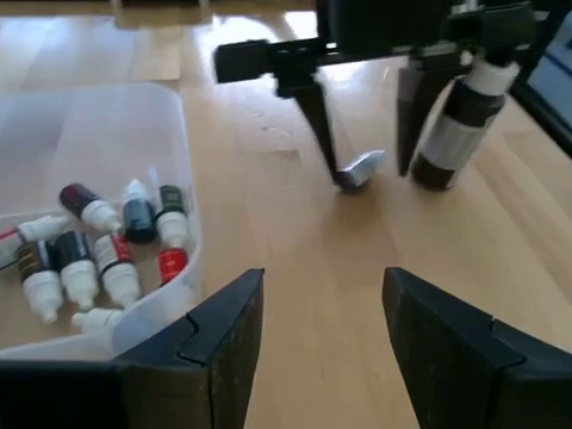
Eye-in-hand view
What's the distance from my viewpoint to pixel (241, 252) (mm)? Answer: It's 245 millimeters away.
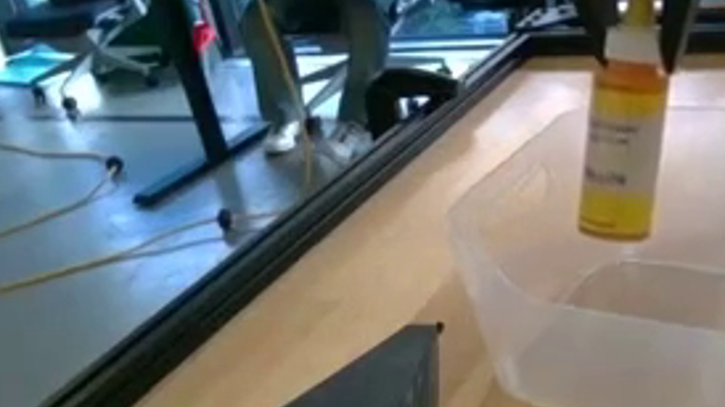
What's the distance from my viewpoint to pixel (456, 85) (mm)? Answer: It's 668 millimeters away.
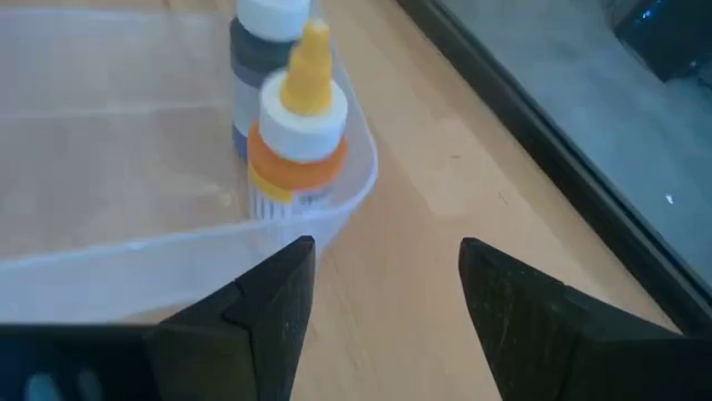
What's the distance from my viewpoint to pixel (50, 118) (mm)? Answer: It's 199 millimeters away.
